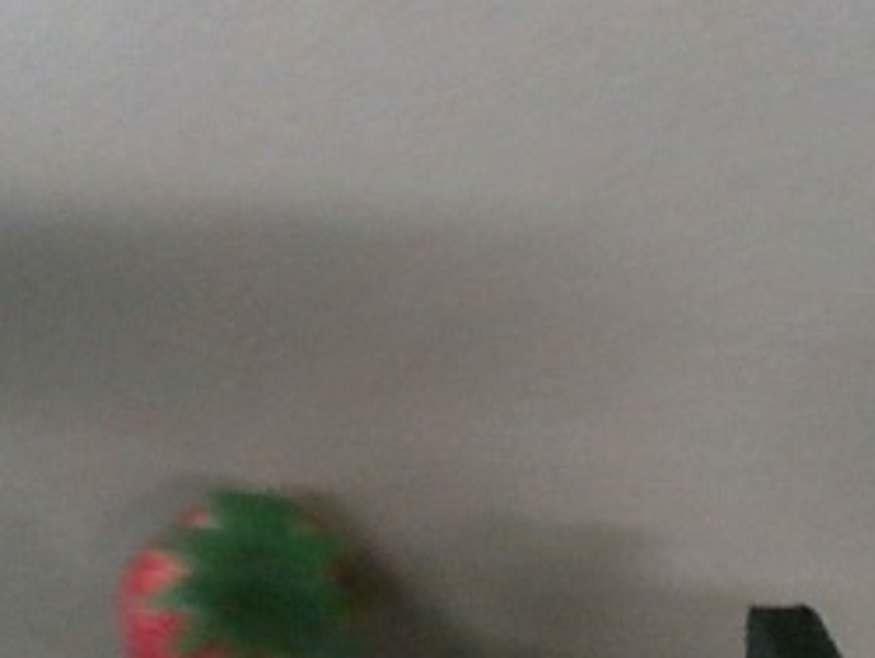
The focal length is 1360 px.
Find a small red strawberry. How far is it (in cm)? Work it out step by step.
Location: (232, 603)
Edge pixels: (120, 610), (348, 610)
Apparent size = 348 - 120 = 228 px
Real size ~ 3.3 cm
Depth = focal length * real size / apparent size = 1360 * 3.3 / 228 = 19.7 cm
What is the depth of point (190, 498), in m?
0.209
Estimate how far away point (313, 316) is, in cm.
20.5
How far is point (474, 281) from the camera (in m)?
0.200
